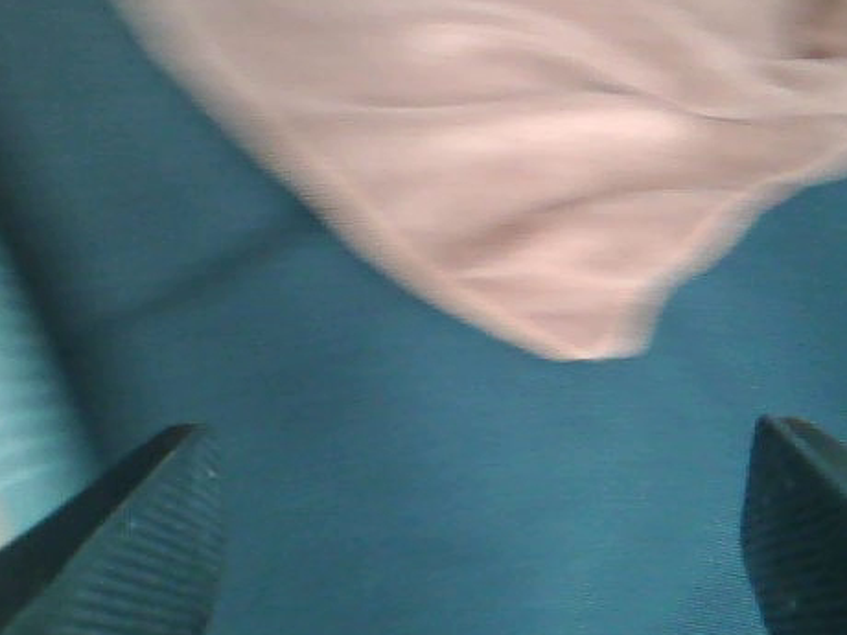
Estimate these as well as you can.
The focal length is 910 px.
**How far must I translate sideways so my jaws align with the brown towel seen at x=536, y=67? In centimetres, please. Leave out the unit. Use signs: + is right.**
3.2

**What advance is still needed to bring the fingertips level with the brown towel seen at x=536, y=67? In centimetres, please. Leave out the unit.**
35.2

